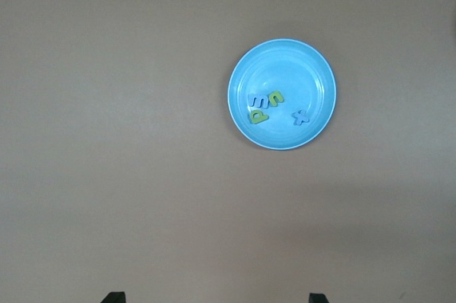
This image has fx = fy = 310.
### narrower than 10 centimetres, the blue plate at 283,90?
A: No B: Yes
A

